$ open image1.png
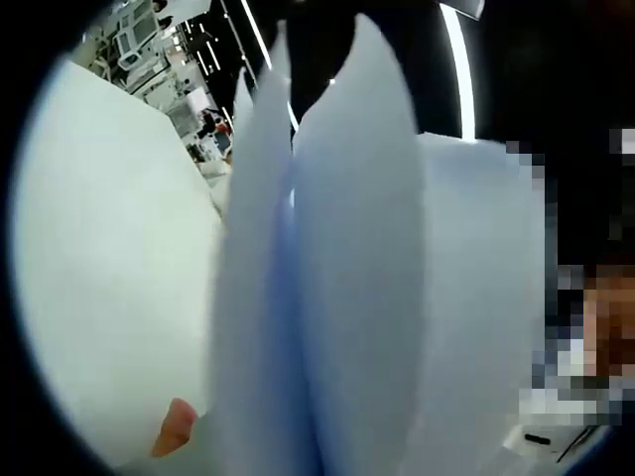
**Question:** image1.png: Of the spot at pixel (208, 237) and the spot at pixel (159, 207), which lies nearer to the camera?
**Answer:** spot at pixel (159, 207)

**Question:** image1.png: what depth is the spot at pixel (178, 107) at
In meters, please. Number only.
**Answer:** 1.735

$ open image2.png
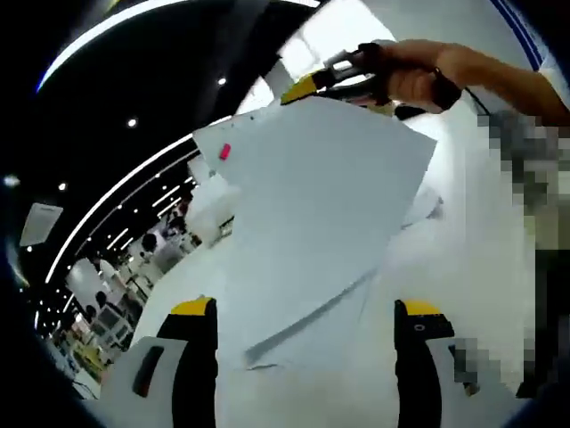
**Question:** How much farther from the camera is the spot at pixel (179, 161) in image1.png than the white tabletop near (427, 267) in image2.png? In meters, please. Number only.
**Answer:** 0.307

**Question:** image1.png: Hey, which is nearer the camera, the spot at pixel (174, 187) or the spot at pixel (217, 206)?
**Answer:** spot at pixel (174, 187)

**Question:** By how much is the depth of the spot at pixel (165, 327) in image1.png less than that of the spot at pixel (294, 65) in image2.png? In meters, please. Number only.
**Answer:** 2.283

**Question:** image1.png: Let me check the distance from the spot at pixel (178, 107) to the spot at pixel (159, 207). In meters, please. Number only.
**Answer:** 2.952

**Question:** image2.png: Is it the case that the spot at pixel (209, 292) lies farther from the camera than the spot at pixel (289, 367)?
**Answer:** Yes

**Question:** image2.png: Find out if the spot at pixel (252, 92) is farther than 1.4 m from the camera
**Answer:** Yes

